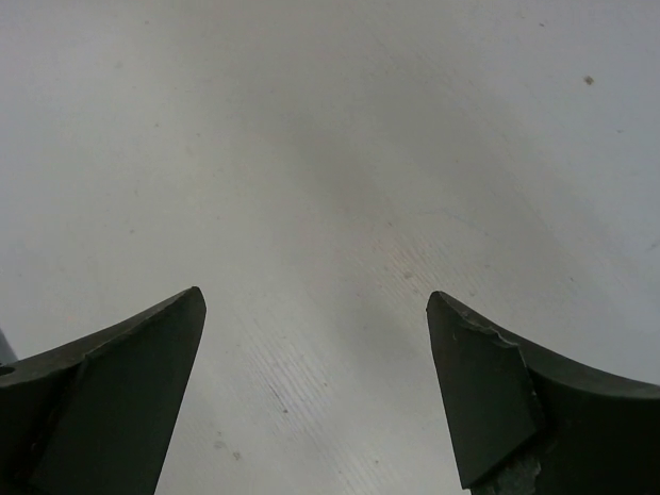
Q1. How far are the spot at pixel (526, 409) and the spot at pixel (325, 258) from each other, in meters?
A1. Roughly 0.240 m in a straight line.

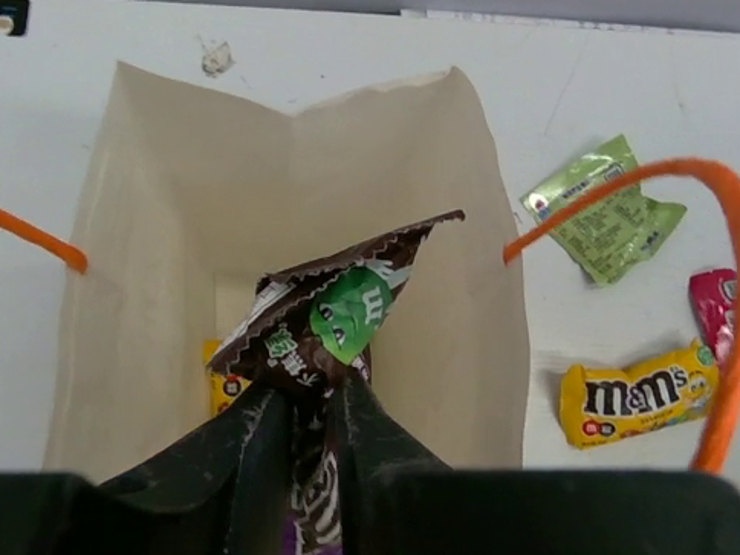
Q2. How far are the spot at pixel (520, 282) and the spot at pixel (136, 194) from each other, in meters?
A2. Roughly 0.134 m in a straight line.

